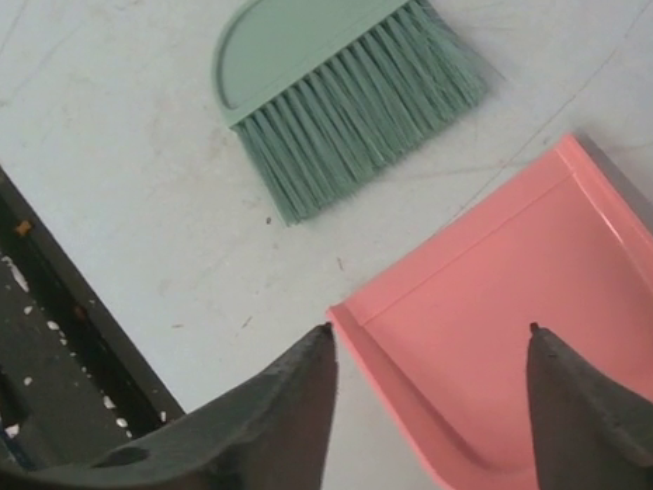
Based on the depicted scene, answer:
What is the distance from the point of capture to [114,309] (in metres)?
0.351

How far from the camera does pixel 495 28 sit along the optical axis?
0.295 m

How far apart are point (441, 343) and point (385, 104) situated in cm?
12.3

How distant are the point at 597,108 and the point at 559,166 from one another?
0.033 meters

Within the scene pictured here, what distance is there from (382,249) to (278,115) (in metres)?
0.089

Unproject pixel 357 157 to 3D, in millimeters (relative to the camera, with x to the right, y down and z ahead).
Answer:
(17, -43, 308)

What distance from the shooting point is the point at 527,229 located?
280 millimetres

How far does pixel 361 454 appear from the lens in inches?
11.72

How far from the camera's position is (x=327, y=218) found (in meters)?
0.315

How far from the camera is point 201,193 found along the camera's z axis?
0.340m

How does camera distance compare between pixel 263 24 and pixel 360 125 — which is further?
pixel 263 24

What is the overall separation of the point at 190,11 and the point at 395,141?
0.139 metres

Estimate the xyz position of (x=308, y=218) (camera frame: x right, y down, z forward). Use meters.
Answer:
(-0.008, -0.013, 0.318)

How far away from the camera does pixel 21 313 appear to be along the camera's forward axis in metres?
0.367

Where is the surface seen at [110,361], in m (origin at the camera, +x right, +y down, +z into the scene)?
(-0.115, 0.064, 0.352)

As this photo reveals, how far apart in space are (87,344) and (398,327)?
0.175 metres

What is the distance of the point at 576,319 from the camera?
268 millimetres

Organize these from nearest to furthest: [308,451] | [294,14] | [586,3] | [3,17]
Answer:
1. [308,451]
2. [586,3]
3. [294,14]
4. [3,17]

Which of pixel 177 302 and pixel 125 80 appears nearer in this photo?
pixel 177 302

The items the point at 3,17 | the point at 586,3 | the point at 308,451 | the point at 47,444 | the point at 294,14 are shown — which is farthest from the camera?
the point at 3,17

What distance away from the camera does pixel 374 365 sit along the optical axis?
0.289 m

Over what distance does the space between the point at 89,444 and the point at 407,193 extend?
21.6 cm
